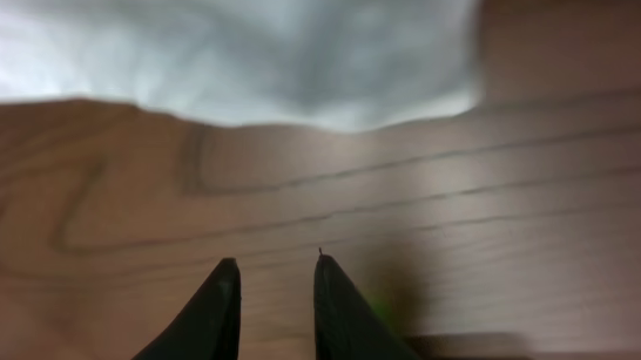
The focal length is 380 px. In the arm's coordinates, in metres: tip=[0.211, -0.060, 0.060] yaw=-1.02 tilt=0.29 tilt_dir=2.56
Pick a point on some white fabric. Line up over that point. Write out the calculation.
White fabric: pixel (221, 31)
Going straight down, the gripper lands at: (324, 138)
Gap right in the picture ~ -0.043 m
Gap up in the picture ~ 0.041 m
Picture right, in the arm's axes = (cos(yaw), sin(yaw)) = (cos(-1.02), sin(-1.02)) = (0.523, -0.852)
Picture up, in the arm's axes = (-sin(yaw), cos(yaw)) = (0.852, 0.523)
Move = gap right * picture right + gap up * picture up = -0.043 * (0.523, -0.852) + 0.041 * (0.852, 0.523) = (0.012, 0.058) m
Goal = tip + move = (0.211, -0.060) + (0.012, 0.058) = (0.223, -0.002) m
Distance to move = sqrt(0.012**2 + 0.058**2) = 0.059 m
Lined up before moving (within 0.02 m)? 0.059 >= 0.02, so no
